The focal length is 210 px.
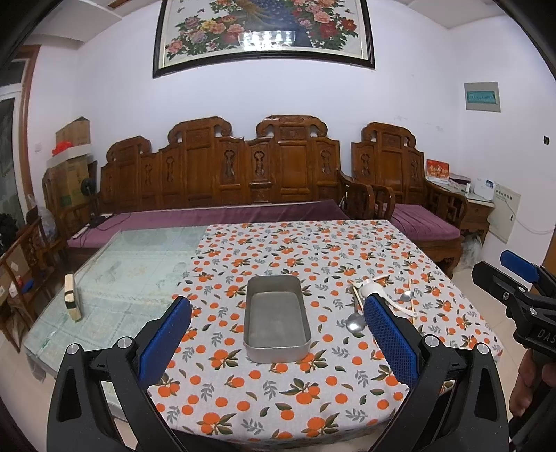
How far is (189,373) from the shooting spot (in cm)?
31.5

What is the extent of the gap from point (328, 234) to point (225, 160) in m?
1.024

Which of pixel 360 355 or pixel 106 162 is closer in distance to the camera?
pixel 360 355

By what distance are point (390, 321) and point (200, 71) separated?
6.083 feet

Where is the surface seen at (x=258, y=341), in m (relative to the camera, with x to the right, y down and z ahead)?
(-0.038, 0.212, 0.393)

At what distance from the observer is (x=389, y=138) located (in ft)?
4.661

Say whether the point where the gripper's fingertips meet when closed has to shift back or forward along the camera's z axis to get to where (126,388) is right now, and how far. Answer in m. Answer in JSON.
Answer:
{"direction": "back", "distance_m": 0.089}

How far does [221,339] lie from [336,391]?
25.1 cm

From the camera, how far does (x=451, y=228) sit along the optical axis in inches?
41.31

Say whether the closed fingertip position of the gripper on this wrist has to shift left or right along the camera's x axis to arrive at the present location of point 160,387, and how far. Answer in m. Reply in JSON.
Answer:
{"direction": "left", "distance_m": 0.215}

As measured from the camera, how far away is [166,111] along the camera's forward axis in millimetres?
1330

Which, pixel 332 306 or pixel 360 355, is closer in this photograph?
pixel 360 355

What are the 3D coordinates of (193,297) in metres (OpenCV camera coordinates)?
(-0.221, 0.158, 0.512)

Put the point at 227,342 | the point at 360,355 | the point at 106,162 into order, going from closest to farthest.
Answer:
the point at 360,355 < the point at 227,342 < the point at 106,162

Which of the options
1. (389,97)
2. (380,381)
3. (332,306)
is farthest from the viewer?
(389,97)

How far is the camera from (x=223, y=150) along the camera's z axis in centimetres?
145.0

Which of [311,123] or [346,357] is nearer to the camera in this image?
[346,357]

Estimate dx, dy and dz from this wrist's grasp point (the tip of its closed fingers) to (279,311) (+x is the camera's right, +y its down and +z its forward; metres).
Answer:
(0.004, 0.136, 0.340)

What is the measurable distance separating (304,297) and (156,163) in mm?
1581

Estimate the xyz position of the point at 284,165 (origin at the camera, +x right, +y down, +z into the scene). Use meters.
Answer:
(0.051, -0.514, 1.483)

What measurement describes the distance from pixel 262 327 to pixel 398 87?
197.8 cm

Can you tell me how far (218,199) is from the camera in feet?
4.975

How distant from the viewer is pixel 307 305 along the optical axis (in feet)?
1.600

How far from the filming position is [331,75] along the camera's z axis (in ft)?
4.130

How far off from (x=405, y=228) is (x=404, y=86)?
1.309 meters

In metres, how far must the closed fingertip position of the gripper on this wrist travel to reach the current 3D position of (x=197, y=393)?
0.314

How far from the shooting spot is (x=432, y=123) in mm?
1355
